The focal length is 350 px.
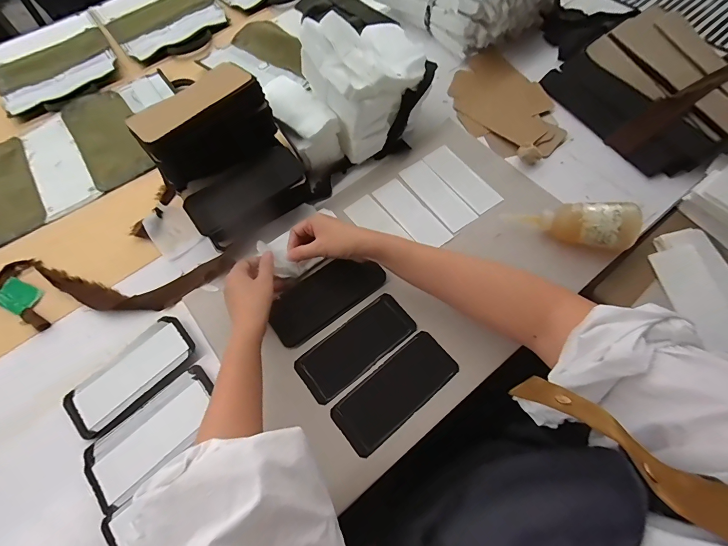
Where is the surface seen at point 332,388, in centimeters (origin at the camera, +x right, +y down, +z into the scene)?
(-5.8, 21.1, 63.5)

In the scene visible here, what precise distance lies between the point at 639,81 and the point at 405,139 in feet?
1.25

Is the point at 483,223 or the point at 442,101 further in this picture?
the point at 442,101

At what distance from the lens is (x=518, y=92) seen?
623 millimetres

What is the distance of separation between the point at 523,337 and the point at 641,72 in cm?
50.9

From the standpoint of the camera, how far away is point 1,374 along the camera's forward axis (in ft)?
1.56

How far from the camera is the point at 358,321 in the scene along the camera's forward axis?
657 mm

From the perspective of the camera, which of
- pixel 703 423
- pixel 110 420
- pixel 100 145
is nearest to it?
pixel 703 423

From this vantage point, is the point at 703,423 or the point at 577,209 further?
the point at 577,209

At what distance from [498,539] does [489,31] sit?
2.534 ft

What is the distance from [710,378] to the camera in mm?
241

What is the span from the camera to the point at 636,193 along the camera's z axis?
21.04 inches

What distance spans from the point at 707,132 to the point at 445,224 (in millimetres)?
408

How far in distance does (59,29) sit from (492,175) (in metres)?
1.01

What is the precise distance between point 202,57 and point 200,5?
208mm

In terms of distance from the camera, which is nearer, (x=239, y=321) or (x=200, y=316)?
(x=239, y=321)

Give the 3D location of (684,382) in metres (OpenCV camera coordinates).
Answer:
(0.231, 0.079, 0.250)

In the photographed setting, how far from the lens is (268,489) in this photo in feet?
0.88

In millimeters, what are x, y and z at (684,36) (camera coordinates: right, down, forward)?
(500, -369, 543)

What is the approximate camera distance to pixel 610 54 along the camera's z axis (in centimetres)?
58.9

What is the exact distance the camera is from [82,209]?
1.961 ft

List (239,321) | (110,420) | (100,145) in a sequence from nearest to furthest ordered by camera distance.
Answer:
(239,321) → (110,420) → (100,145)

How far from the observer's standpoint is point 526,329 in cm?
38.2
